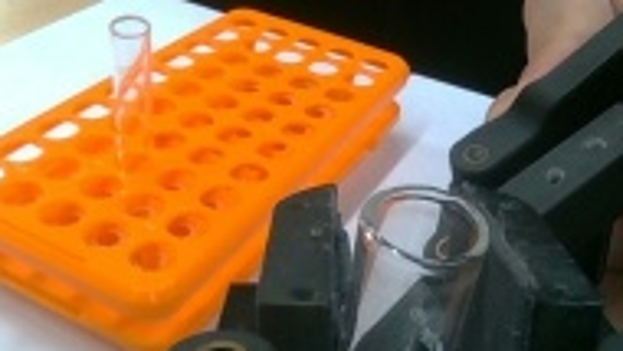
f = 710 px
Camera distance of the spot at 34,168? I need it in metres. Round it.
0.31 metres.
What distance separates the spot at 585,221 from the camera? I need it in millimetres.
129 millimetres.
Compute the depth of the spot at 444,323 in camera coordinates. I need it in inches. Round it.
3 inches.
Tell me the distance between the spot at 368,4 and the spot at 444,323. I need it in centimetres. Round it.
115 centimetres.
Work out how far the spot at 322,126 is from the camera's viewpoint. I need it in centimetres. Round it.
36 centimetres.
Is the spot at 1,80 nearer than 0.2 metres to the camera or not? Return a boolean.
False
